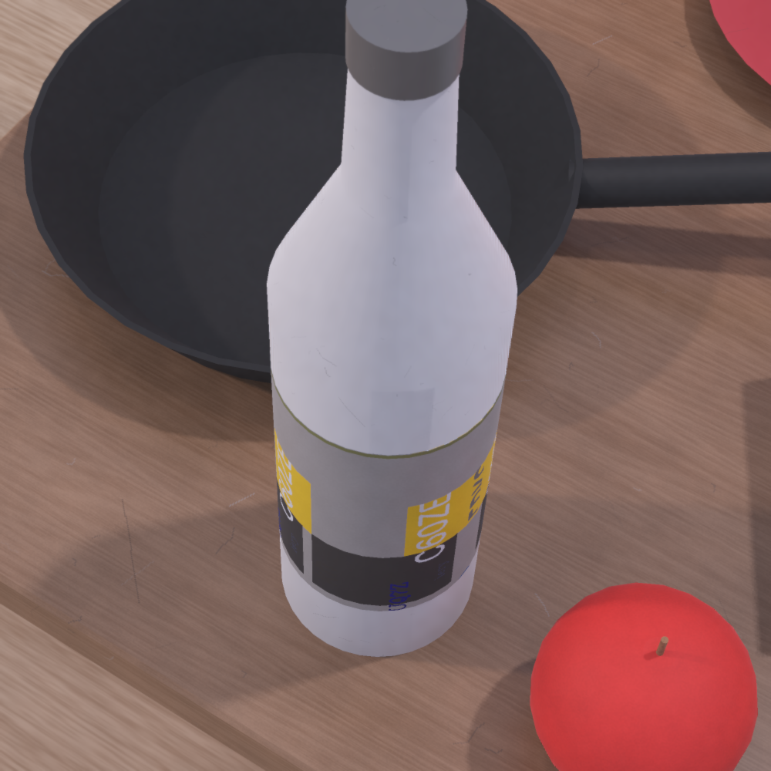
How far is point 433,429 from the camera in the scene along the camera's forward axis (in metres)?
0.516

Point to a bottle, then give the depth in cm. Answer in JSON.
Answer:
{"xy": [388, 350], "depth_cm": 48.6}

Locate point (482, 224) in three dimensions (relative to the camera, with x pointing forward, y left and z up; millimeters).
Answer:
(491, -28, 46)

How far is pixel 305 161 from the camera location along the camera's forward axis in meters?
0.779

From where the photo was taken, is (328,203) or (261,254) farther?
(261,254)

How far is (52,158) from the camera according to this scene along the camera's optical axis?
73.7 centimetres

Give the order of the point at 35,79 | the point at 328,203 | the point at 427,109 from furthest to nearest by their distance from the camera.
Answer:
the point at 35,79 → the point at 328,203 → the point at 427,109

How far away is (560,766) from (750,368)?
0.711ft

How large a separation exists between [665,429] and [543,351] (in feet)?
0.206

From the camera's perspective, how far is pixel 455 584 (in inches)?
24.61

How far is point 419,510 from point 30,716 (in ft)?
3.485

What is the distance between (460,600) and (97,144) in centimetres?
27.7

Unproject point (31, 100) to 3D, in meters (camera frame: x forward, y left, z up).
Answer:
(1.939, 0.404, 0.325)

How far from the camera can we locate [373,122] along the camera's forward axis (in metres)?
0.435

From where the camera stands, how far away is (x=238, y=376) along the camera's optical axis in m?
0.711

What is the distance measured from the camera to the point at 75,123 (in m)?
0.757

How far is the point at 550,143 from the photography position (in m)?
0.752

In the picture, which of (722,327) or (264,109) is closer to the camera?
(722,327)
